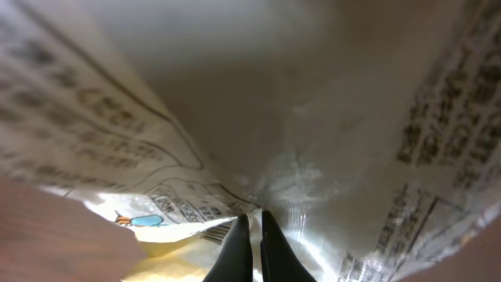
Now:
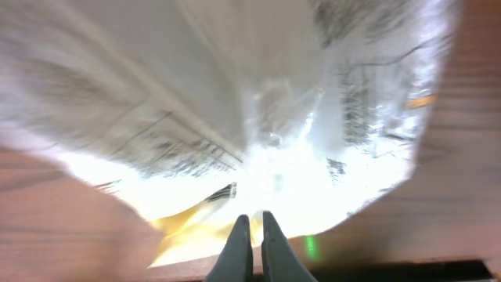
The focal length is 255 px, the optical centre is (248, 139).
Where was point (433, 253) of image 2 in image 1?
out of view
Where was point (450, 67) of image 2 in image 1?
[473, 249]
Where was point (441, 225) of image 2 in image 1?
out of view
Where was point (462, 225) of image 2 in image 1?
out of view
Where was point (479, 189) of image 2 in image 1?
out of view
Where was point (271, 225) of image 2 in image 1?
on the gripper
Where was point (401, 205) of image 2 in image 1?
out of view
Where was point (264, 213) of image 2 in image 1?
on the gripper
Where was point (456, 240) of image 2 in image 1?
out of view
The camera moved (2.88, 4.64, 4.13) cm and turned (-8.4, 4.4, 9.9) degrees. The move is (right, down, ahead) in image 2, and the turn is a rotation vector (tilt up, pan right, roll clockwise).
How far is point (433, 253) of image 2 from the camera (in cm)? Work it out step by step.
In image 1: out of view, so can't triangulate
Estimated depth ~ 26.7 cm
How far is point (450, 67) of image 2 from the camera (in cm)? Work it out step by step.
In image 1: (473, 249)
Lens distortion: small
Corrected for the turn = (473, 249) rotated by (8.4, -4.4, -9.9) degrees = (444, 168)
Parallax in y = 168 - 67 = 101 px
Pixels from centre = 168 - 139 = 29 px
Depth = (focal length * move down - pixels from centre * move ahead) / parallax = (255 * 4.64 - 29 * 4.13) / 101 = (1183.2 - 119.77) / 101 = 1063.43 / 101 = 10.5 cm
